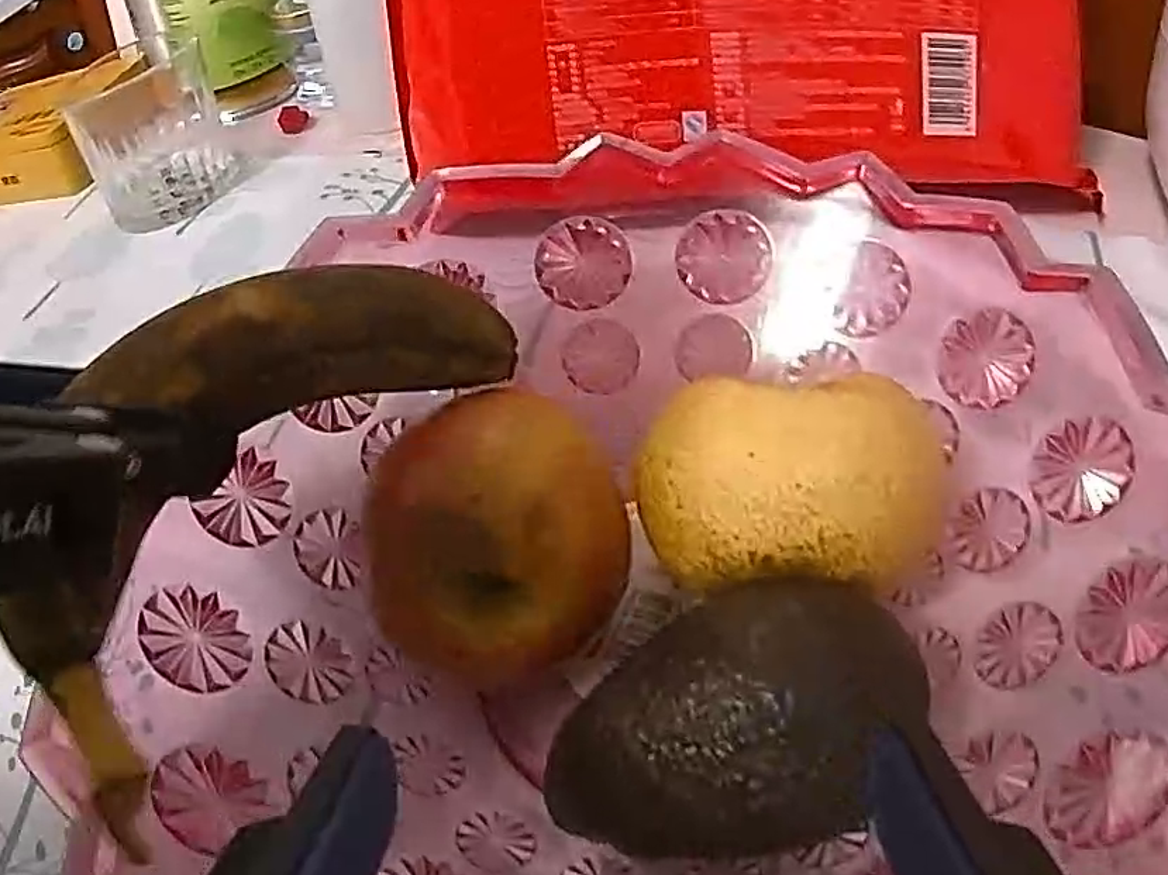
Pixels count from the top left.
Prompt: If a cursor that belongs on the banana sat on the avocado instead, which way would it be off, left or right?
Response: right

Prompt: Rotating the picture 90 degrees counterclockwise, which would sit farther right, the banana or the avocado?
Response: the avocado

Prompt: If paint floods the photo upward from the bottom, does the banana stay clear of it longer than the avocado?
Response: yes

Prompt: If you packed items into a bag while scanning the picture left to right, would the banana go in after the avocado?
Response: no

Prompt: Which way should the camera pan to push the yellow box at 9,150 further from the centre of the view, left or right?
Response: right

